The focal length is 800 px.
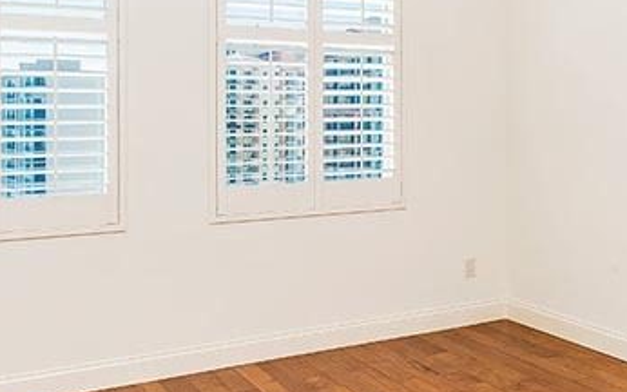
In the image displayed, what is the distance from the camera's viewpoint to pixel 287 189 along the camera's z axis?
3.99m

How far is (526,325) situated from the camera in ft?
14.8

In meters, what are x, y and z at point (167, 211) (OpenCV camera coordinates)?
(-0.67, 0.07, 3.75)

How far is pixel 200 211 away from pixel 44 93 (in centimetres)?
87

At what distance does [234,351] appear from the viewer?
12.9 ft

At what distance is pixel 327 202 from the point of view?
162 inches

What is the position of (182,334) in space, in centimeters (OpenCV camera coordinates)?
(-61, 65, 382)

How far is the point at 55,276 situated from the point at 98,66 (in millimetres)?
927

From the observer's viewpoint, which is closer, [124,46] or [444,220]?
[124,46]

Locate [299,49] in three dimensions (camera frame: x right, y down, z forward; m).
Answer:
(-0.07, -0.72, 3.97)

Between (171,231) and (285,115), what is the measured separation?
78 cm

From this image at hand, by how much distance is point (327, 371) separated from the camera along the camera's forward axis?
3.82 meters

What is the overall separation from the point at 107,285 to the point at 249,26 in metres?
1.36

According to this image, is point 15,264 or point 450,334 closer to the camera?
point 15,264

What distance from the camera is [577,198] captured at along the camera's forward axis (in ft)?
13.6

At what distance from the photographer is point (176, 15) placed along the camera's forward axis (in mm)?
3701

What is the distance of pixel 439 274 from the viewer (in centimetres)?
449

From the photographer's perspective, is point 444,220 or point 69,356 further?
point 444,220

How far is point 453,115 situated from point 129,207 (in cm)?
187

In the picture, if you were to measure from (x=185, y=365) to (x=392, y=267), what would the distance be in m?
1.21

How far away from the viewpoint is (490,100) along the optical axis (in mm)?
4576
